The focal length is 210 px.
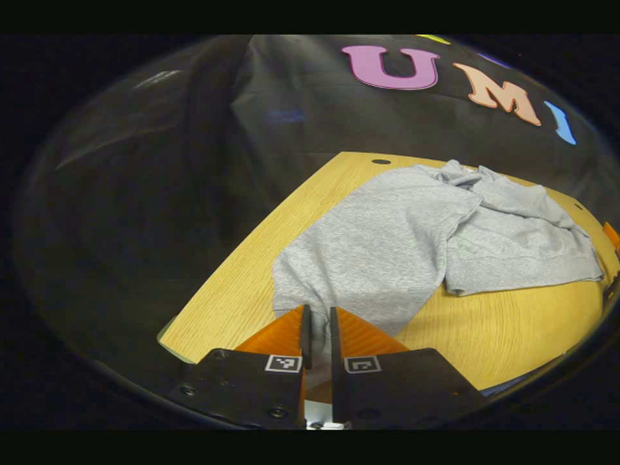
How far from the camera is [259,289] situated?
0.648ft

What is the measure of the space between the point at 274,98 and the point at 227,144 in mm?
259

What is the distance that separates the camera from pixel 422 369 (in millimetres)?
57

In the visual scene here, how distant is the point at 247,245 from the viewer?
0.868ft

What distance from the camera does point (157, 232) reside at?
452mm

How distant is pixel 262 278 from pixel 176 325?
115 mm

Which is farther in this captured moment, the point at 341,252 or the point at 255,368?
the point at 341,252

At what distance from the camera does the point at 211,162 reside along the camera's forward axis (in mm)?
603

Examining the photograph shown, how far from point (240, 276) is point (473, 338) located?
0.815 feet

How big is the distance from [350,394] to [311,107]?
80.9 cm

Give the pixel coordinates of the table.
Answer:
[531, 329]

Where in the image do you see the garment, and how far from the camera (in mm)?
(389, 252), 200 mm

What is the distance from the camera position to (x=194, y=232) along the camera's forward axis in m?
0.585

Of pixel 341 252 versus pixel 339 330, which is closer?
pixel 339 330

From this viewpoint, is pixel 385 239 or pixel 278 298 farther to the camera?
pixel 385 239

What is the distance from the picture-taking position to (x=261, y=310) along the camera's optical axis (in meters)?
0.176

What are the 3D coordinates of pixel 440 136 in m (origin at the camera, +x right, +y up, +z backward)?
(0.473, 0.415, -0.575)

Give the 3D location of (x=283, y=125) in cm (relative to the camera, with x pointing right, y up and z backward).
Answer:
(-10.7, 45.1, -66.9)

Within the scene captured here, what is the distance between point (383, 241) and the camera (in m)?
0.212
